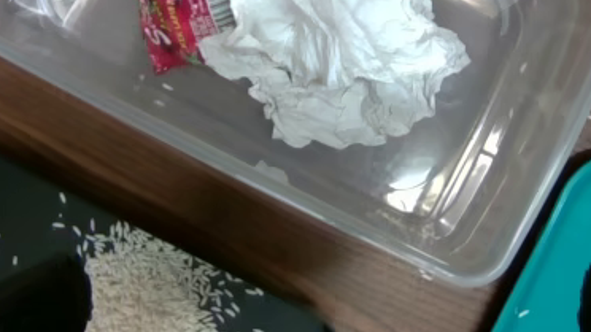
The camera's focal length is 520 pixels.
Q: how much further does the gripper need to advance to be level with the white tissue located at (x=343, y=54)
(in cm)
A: Roughly 19.9 centimetres.
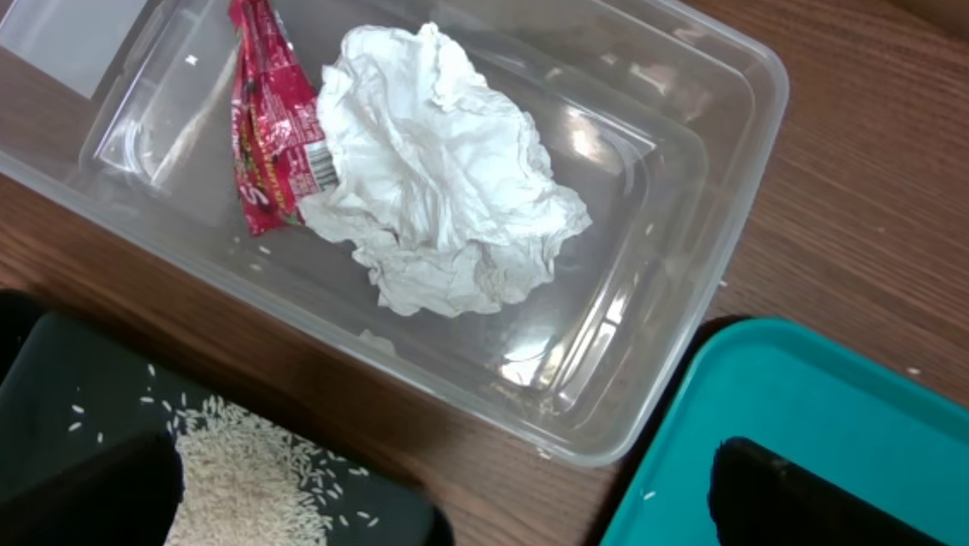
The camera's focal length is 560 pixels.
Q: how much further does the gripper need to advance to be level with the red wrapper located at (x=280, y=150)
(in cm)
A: Roughly 22.2 centimetres.
